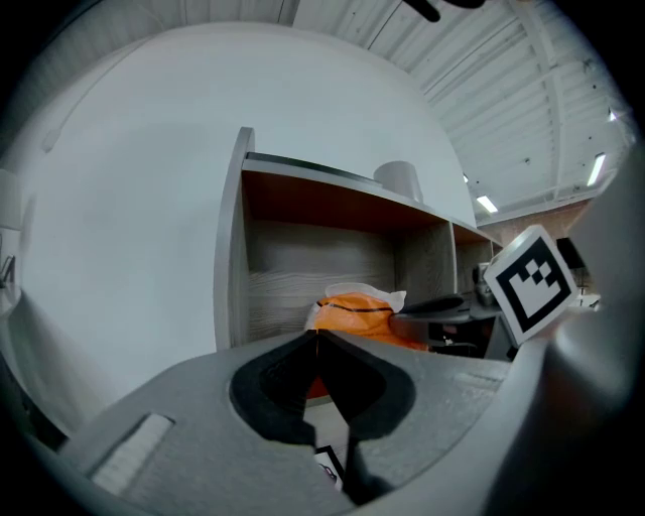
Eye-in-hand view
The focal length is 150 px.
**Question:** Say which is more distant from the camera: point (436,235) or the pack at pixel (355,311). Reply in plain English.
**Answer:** In this photo, of point (436,235) and the pack at pixel (355,311), the more distant one is point (436,235).

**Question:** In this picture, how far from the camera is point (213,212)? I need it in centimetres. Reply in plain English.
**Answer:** From where the picture was taken, point (213,212) is about 20.9 cm away.

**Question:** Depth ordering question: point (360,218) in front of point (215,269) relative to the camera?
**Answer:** no

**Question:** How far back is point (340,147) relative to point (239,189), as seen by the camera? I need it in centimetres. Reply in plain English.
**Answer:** The front-to-back separation from point (239,189) back to point (340,147) is 17.6 cm.

